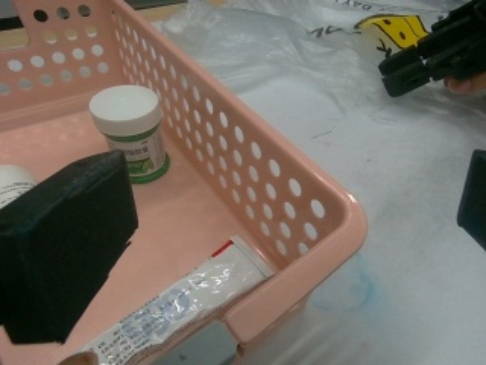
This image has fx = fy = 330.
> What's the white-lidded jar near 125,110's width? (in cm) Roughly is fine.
3 centimeters.
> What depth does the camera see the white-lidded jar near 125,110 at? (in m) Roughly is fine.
0.20 meters.
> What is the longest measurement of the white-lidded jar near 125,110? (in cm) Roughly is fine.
7 centimeters.
